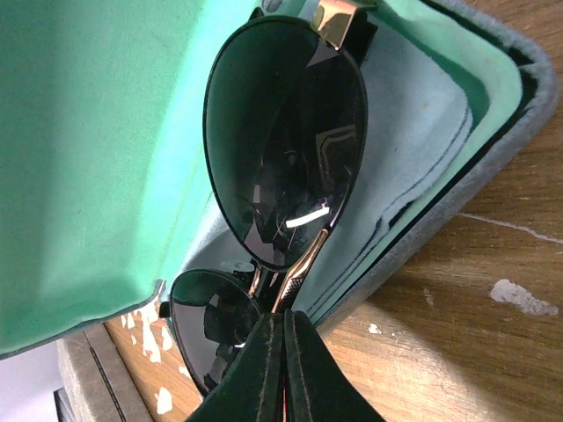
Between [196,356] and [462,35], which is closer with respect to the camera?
[462,35]

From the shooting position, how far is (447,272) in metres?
0.082

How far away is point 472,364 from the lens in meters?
0.081

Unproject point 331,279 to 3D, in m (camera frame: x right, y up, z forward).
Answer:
(0.013, -0.017, 0.090)

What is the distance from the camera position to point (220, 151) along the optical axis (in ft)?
0.295

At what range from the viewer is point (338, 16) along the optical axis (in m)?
0.070

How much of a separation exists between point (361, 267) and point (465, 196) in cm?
2.9

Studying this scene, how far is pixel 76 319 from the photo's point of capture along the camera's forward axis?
144mm

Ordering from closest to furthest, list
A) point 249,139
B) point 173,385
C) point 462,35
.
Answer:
point 462,35 < point 249,139 < point 173,385

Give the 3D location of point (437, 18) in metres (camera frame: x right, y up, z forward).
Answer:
(0.030, 0.038, 0.066)

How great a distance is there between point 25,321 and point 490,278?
15.8 centimetres

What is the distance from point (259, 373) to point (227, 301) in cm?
5.0

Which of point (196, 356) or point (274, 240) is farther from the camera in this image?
point (196, 356)

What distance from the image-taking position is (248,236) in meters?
0.094

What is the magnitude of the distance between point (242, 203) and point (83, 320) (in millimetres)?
103

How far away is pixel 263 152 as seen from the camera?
85 mm

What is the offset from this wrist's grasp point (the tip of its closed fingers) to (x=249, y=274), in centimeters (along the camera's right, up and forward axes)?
(-1.1, 1.4, 0.9)

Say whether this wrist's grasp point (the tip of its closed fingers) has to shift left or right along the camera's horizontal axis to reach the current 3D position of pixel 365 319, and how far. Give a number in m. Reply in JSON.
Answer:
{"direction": "right", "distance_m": 0.024}

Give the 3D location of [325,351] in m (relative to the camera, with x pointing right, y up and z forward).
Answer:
(0.009, -0.028, 0.069)

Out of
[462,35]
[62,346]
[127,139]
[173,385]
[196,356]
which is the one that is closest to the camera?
[462,35]

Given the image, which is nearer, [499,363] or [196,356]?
[499,363]

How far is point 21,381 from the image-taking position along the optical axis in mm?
565

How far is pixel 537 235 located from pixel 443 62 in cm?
3.9

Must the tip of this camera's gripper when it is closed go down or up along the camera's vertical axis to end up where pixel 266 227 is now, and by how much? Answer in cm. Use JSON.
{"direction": "up", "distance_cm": 2.9}

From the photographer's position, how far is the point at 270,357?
0.224 ft

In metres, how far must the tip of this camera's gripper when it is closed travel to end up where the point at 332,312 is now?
0.014

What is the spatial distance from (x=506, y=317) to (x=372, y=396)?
0.049 m
